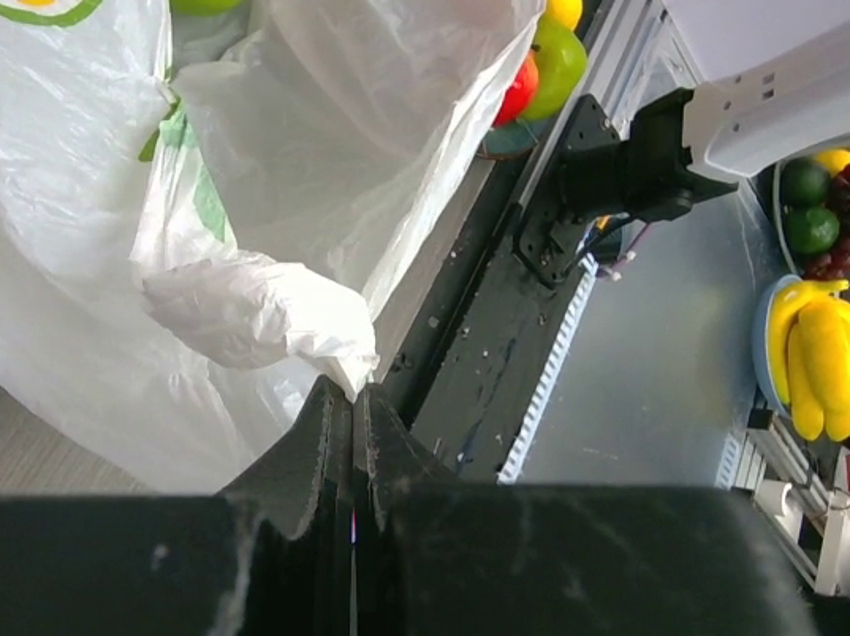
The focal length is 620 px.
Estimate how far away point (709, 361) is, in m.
0.748
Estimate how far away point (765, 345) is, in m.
0.776
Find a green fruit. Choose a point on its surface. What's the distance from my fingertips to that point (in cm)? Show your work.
Where the fingertips would meet: pixel (349, 390), depth ~ 14.9 cm
Green fruit: pixel (814, 227), depth ~ 82.5 cm
Ahead = object depth - fingertip depth = 82.5 - 14.9 = 67.6 cm
Right of the fingertips ~ 60.8 cm
Down from the fingertips ~ -13.5 cm
Straight-line distance = sqrt(ahead**2 + right**2 + down**2) = sqrt(67.6**2 + 60.8**2 + (-13.5)**2) = 91.9 cm
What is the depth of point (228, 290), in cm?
13.8
